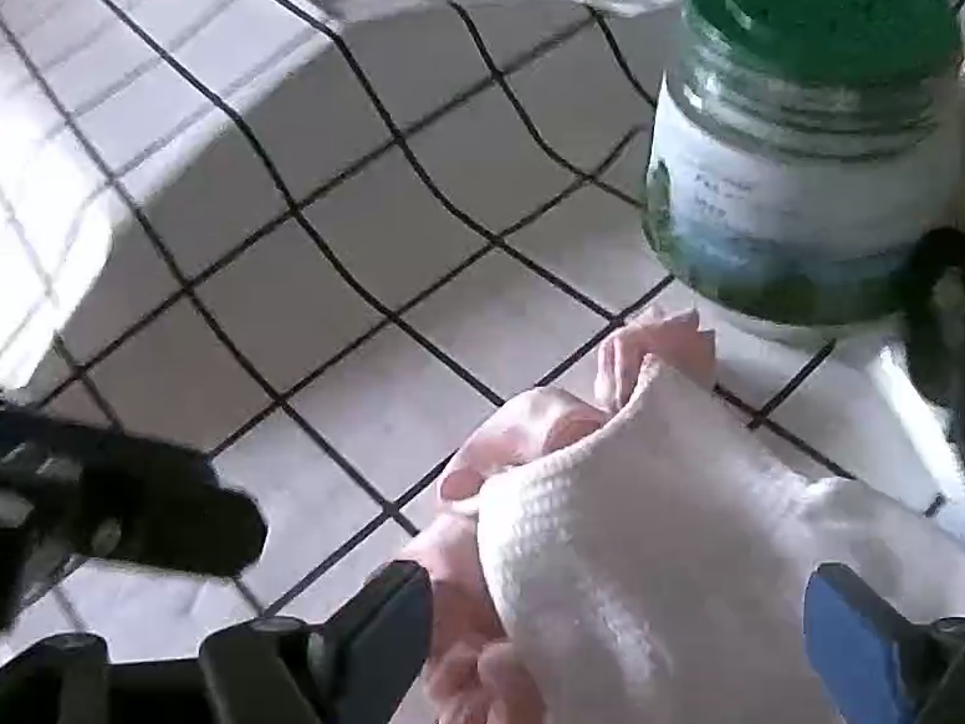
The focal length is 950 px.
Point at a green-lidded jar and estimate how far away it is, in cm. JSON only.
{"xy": [800, 157], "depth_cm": 19.3}
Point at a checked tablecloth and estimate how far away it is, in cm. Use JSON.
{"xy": [228, 218], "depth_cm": 24.8}
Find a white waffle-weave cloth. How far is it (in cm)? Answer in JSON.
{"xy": [638, 567], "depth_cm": 15.5}
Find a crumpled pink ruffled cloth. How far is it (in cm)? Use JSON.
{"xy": [476, 717], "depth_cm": 16.0}
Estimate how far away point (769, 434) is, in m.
0.221
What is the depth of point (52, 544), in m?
0.121
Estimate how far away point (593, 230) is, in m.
0.268
